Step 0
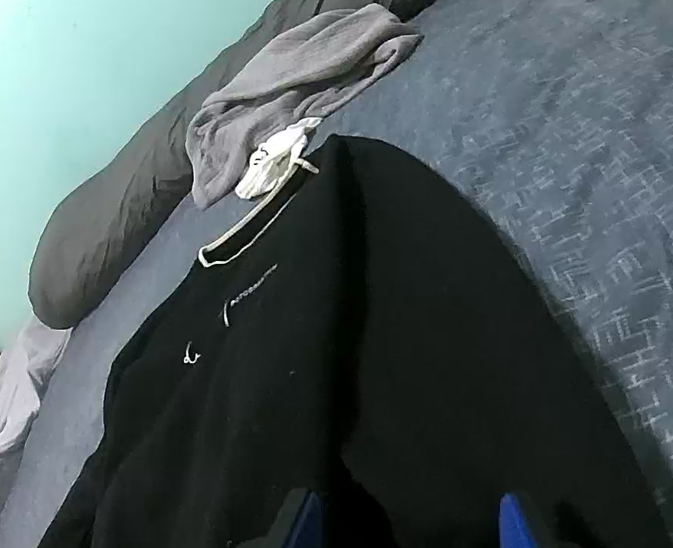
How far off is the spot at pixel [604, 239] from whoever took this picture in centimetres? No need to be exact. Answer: From the viewpoint of this photo, the spot at pixel [604, 239] is 19 cm away.
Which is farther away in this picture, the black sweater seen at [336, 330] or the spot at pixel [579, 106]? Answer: Of the black sweater seen at [336, 330] and the spot at pixel [579, 106], the more remote from the camera is the spot at pixel [579, 106].
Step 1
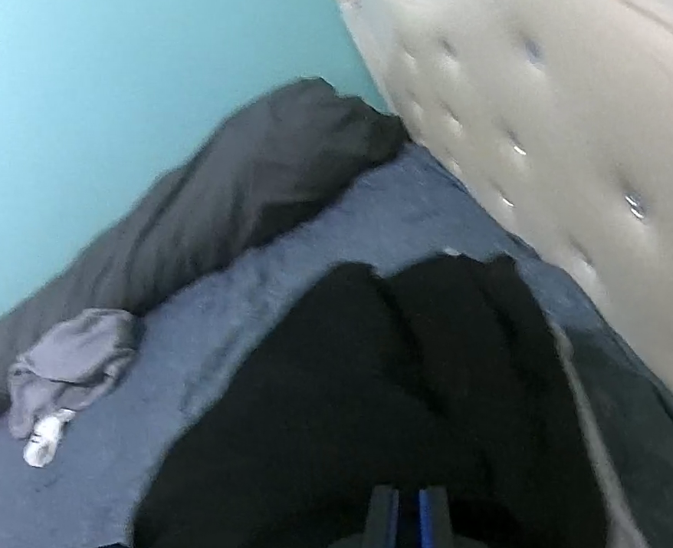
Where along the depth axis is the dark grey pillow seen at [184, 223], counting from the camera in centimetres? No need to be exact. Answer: The z-distance from the camera to the dark grey pillow seen at [184, 223] is 99 cm.
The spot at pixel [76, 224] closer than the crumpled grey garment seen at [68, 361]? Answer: No
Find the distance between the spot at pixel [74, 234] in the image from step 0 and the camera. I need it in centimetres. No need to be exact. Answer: Seen from the camera, the spot at pixel [74, 234] in the image from step 0 lies at a depth of 108 cm.
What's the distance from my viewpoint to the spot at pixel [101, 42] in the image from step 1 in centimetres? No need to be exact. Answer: The range from the camera to the spot at pixel [101, 42] in the image from step 1 is 105 cm.
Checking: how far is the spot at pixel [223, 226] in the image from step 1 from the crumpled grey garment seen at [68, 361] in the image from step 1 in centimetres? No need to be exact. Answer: The direct distance between the spot at pixel [223, 226] in the image from step 1 and the crumpled grey garment seen at [68, 361] in the image from step 1 works out to 45 cm.
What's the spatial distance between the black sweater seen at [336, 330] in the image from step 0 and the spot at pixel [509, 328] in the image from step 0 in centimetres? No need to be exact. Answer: The black sweater seen at [336, 330] in the image from step 0 and the spot at pixel [509, 328] in the image from step 0 are 8 cm apart.
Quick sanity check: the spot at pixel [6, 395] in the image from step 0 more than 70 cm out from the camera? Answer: Yes
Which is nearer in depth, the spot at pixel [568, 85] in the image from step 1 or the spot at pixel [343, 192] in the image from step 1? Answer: Comparing the spot at pixel [568, 85] in the image from step 1 with the spot at pixel [343, 192] in the image from step 1, the nearer to the camera is the spot at pixel [568, 85] in the image from step 1.
